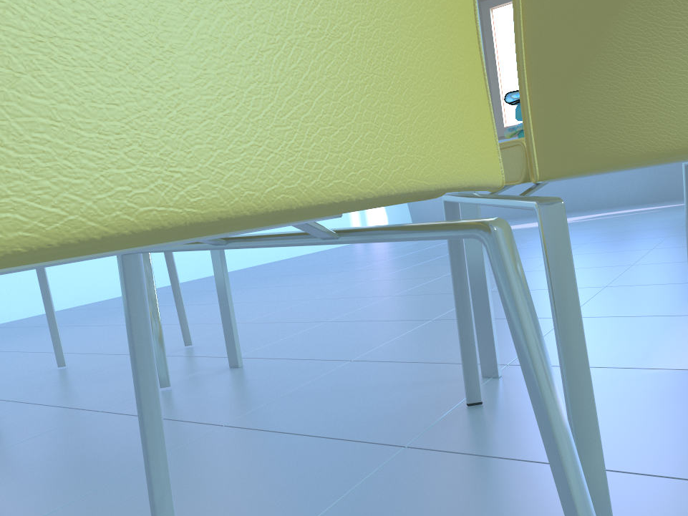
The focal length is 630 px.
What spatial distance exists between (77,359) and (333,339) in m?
0.81

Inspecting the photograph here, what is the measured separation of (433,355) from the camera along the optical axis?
4.34ft

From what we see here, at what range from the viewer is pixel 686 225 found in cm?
95

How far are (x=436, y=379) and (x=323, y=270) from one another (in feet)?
7.87

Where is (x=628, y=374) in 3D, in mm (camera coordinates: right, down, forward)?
(458, 188, 1021)

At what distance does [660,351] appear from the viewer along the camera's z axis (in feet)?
3.67

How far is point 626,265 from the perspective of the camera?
2.12m

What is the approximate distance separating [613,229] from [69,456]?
3.09 metres

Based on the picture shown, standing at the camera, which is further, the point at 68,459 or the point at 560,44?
the point at 68,459

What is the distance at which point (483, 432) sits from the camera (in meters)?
0.87

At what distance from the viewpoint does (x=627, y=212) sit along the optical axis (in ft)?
14.5

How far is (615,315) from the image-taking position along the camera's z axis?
4.73 ft

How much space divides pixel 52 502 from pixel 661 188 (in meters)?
5.13

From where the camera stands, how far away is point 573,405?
1.76ft

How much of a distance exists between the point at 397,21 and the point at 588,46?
0.34m

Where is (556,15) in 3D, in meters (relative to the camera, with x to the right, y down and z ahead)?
(0.18, -0.20, 0.53)

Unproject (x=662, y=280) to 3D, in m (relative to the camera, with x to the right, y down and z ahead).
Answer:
(0.89, 0.06, 1.77)

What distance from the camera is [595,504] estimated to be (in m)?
0.53

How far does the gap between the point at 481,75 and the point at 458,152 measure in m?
0.08

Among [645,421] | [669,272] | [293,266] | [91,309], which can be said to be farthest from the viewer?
[293,266]

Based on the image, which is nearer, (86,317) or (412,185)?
(412,185)

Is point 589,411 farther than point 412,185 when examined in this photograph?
Yes

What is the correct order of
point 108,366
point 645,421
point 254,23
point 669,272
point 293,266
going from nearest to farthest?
1. point 254,23
2. point 645,421
3. point 108,366
4. point 669,272
5. point 293,266
